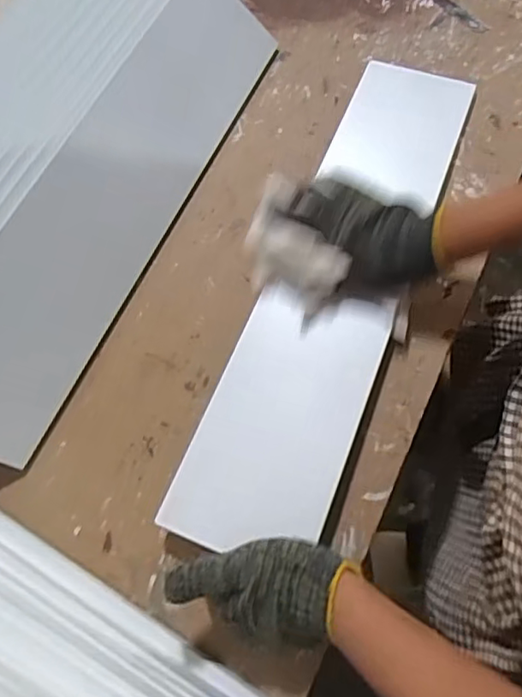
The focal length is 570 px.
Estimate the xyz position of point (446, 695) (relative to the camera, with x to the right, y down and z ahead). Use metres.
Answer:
(0.122, 0.216, 0.392)

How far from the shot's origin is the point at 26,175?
0.554 meters

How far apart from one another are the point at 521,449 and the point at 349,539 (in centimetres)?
22.0

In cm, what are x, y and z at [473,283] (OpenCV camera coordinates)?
(21.9, -6.7, 55.4)

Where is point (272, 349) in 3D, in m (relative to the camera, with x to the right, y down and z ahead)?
(0.014, -0.003, 0.543)

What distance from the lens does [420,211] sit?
524 mm

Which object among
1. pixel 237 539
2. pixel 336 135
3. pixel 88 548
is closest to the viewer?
pixel 237 539

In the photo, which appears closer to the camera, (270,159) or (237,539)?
(237,539)

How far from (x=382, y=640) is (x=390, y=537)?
33.72 inches

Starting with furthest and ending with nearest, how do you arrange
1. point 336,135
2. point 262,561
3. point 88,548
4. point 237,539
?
point 336,135
point 88,548
point 237,539
point 262,561

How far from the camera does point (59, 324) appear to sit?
1.945 ft

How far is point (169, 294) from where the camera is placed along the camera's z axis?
0.611 m

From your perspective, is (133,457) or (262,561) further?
(133,457)

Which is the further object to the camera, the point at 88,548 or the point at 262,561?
the point at 88,548

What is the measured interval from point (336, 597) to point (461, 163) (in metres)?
0.444

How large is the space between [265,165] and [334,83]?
142mm

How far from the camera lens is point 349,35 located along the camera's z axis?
66.6cm

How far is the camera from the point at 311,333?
1.777 feet

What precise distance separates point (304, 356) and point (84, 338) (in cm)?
22.6

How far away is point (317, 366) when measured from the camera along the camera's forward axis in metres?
0.540

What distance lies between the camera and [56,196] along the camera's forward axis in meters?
0.563

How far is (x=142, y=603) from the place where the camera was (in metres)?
0.540

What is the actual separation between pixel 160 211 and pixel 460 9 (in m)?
0.464
